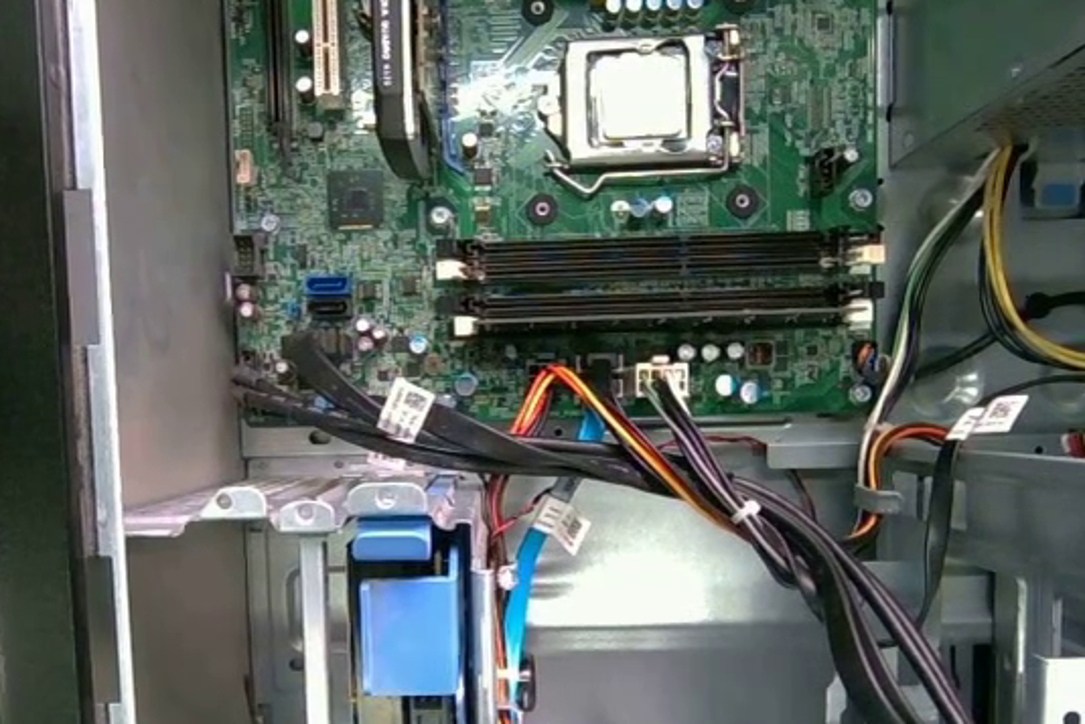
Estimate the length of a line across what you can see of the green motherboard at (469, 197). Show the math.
Real span ≈ 24.3 cm
Edge pixels: (234, 197), (875, 197)
Apparent span = 875 − 234 = 641 px
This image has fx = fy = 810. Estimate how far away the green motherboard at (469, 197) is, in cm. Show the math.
Distance = focal length × real span / apparent span = 810 × 24.3 / 641 = 30.7 cm
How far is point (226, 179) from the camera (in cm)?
31.1
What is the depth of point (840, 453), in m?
0.309
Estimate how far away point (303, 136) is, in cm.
30.9
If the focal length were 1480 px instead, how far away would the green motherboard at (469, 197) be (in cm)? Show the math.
Distance = focal length × real span / apparent span = 1480 × 24.3 / 641 = 56.1 cm
